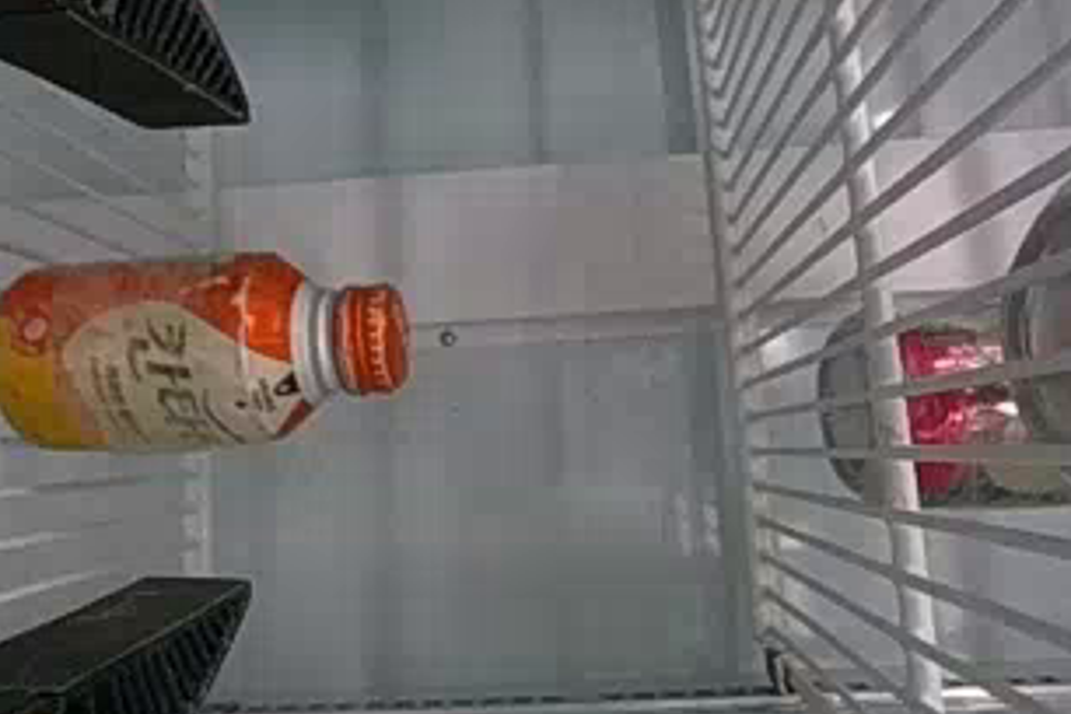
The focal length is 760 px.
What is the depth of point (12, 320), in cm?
24.3
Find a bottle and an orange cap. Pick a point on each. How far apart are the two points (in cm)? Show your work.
Bottle: at (173, 355), depth ≈ 23.1 cm
Orange cap: at (372, 330), depth ≈ 24.3 cm
Offset across the image ≈ 5.9 cm
Depth offset = 24.3 − 23.1 = 1.2 cm
Straight-line distance = √(offset across the image² + depth offset²) = √(5.9² + 1.2²) = 6.0 cm
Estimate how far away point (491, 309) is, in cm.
40.6
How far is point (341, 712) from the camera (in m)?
0.360
